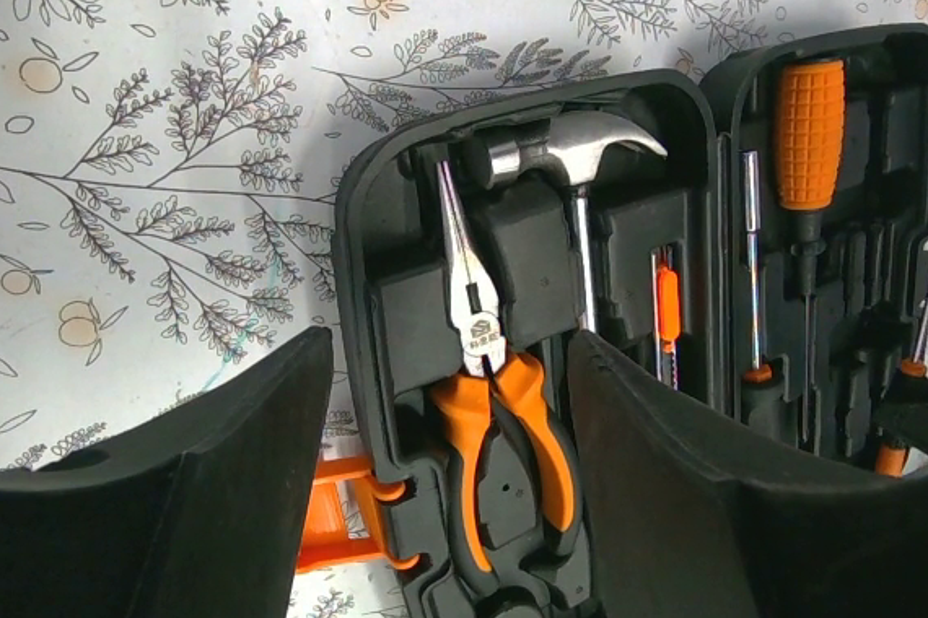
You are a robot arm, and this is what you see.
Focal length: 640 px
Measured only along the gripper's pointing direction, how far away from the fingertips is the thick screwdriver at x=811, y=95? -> ~13.4 centimeters
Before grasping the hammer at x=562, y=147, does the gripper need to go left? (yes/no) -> no
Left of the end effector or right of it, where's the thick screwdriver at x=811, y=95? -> right
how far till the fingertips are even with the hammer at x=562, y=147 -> ~8.1 centimeters
